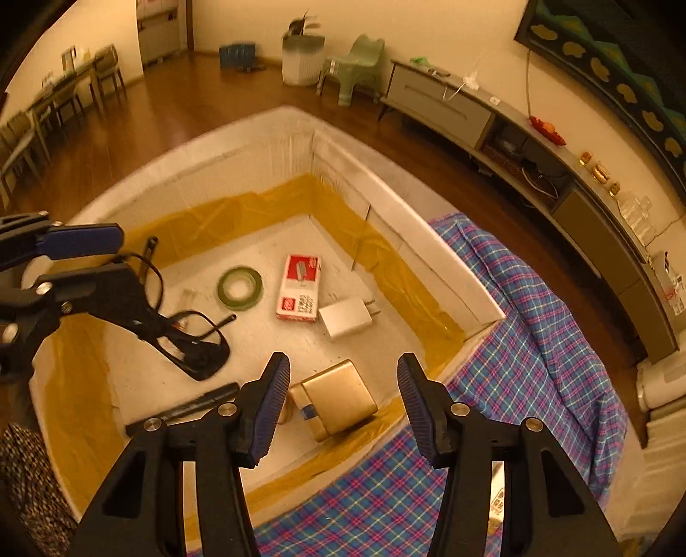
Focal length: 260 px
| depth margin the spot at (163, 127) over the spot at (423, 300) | 1022 mm |
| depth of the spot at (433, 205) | 358 mm |
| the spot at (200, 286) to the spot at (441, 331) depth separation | 51 mm |
